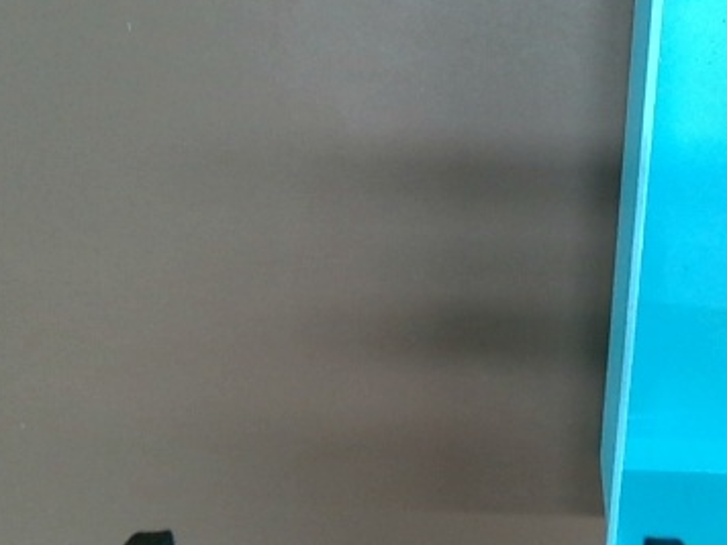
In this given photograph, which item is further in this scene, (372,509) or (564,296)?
(372,509)

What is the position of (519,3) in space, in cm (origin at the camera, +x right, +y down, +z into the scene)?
(8.7, -15.0, 43.1)

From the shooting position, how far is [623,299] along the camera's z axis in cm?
40.1

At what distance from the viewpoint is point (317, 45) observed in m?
0.455

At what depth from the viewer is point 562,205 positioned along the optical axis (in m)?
0.457

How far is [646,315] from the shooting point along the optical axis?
46.7cm

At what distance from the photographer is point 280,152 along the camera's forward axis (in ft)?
1.558

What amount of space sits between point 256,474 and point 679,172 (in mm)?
332

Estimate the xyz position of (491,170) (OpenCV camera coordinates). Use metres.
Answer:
(0.075, -0.060, 0.458)

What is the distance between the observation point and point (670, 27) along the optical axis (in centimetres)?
42.1

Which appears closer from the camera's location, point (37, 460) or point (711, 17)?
point (711, 17)

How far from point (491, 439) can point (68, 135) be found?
1.044 feet

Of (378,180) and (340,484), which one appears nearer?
(378,180)

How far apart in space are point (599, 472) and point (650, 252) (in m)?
0.150

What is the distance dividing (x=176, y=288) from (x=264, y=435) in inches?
4.36

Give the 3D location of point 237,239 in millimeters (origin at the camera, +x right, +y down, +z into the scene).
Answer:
(-75, -20, 494)

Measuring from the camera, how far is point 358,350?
0.502 meters

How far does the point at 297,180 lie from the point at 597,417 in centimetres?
23.8

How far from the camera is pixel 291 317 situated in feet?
1.648

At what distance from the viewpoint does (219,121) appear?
1.561 feet

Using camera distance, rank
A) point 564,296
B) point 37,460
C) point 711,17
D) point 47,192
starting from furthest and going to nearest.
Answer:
point 37,460 > point 47,192 > point 564,296 > point 711,17

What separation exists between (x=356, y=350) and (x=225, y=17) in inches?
8.30

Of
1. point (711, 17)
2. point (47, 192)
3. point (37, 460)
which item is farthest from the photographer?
point (37, 460)
